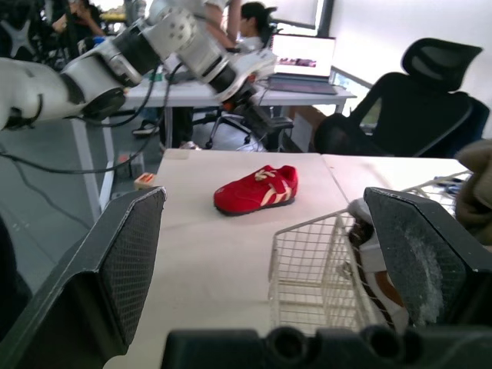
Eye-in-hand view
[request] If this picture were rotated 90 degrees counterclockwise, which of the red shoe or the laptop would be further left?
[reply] the laptop
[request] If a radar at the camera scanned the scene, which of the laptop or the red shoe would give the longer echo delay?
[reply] the laptop
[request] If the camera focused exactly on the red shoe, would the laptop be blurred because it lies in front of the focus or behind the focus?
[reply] behind the focus
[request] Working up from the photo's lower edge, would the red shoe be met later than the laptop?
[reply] no
